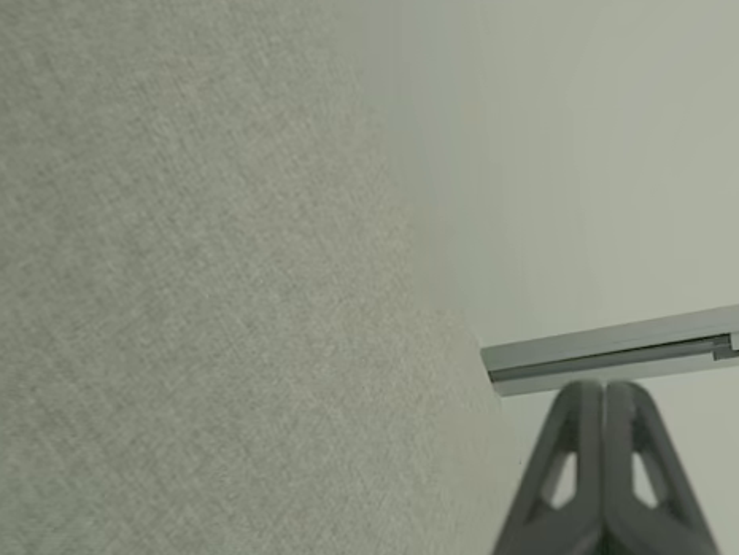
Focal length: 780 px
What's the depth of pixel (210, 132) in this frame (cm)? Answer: 27.9
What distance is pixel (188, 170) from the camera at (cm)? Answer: 26.4
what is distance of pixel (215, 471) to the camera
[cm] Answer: 23.8
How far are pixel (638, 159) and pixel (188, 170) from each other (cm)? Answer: 49.5
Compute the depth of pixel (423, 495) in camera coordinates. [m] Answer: 0.338
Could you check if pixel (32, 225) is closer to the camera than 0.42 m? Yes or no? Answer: yes
